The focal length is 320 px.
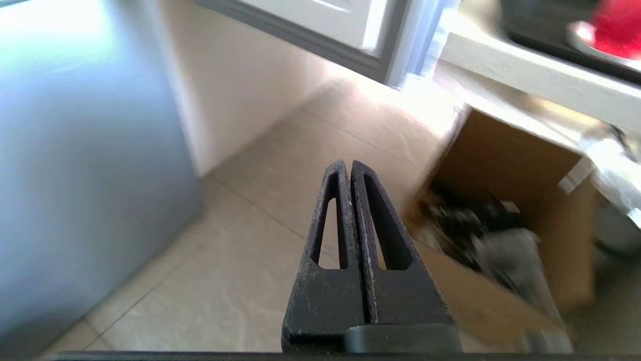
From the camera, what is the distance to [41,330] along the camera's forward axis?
0.77 meters

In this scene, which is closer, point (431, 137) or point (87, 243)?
point (87, 243)

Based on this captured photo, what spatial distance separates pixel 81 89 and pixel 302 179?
82.7 centimetres

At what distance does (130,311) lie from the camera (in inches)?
36.63

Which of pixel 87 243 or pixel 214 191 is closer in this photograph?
pixel 87 243

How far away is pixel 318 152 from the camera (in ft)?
4.69

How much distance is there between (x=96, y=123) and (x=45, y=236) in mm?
262

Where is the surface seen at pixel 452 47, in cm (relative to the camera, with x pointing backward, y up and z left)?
(-43.6, 18.3, -17.9)

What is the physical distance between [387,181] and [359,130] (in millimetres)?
336

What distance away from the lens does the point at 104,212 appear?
76.4 cm

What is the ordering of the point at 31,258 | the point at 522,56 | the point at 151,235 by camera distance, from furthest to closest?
the point at 151,235
the point at 31,258
the point at 522,56

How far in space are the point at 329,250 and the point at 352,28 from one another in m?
0.82

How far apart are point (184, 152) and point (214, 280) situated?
0.41 meters

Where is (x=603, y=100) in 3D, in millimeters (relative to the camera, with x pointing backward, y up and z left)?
(-391, 100, -345)

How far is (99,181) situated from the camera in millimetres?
715

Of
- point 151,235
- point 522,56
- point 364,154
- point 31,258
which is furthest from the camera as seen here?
point 364,154

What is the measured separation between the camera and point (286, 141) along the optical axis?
1.47 m

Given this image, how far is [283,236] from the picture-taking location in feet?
3.73

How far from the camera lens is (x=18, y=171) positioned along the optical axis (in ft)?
1.89

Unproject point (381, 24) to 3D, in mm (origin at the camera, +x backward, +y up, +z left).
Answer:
(-327, 159, -62)

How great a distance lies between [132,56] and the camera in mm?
647

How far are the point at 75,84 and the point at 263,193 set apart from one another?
74.4cm

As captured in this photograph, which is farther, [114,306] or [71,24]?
[114,306]
